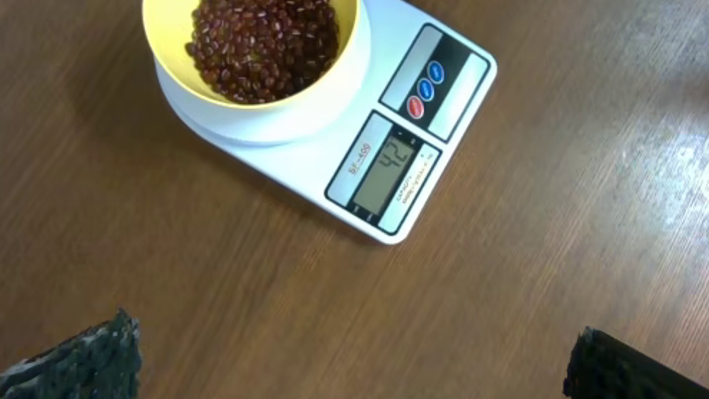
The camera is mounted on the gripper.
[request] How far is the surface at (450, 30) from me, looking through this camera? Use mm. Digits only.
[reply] 322
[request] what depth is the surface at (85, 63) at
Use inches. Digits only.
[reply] 13.4
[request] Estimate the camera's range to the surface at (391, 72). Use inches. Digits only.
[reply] 12.4
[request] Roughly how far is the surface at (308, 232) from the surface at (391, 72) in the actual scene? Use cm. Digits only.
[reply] 12.4
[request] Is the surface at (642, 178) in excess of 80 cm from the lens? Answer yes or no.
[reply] no
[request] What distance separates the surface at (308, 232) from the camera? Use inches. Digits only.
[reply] 12.8
